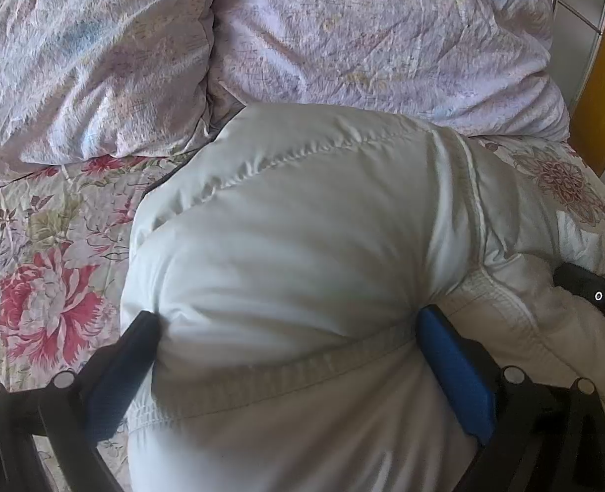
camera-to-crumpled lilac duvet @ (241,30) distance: 0.262 m
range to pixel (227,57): 0.276 m
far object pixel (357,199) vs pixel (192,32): Pixel (192,32)
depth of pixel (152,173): 0.267 m
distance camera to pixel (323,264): 0.100 m
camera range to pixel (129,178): 0.262 m
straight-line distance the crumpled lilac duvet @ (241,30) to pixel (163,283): 0.289 m
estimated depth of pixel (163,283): 0.108 m
